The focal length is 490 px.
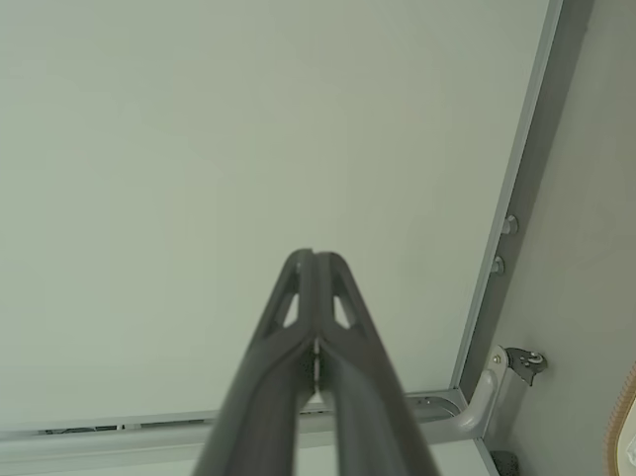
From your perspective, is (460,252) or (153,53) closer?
(153,53)

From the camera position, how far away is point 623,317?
25.67 inches

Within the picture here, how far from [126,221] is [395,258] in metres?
0.447

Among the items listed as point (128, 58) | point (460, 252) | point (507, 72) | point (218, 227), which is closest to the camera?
point (128, 58)

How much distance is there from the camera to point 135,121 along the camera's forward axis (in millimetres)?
663

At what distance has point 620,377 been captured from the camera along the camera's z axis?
26.02 inches

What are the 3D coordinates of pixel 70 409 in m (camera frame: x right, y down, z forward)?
(-0.489, 0.341, 0.942)

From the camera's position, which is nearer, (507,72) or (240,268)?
(507,72)

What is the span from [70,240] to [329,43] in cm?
49.3

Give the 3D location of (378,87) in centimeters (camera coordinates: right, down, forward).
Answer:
(8.5, -21.2, 67.9)

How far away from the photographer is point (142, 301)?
82.4 cm

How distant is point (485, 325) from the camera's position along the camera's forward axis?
1.001m

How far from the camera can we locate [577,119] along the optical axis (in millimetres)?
721

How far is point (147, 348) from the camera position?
0.878 meters

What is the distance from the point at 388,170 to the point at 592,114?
0.295m

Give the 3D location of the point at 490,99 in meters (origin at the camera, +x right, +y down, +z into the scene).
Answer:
(0.250, -0.202, 0.708)

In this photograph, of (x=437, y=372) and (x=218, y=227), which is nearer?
(x=218, y=227)

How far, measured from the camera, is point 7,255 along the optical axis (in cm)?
73.9

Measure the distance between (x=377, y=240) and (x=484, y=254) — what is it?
0.198 metres

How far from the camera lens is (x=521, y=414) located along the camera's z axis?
0.906 m

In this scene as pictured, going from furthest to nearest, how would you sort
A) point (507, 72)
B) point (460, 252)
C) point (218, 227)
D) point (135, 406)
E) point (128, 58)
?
1. point (135, 406)
2. point (460, 252)
3. point (218, 227)
4. point (507, 72)
5. point (128, 58)

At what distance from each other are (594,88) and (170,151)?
608 mm

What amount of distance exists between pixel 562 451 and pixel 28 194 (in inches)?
36.32
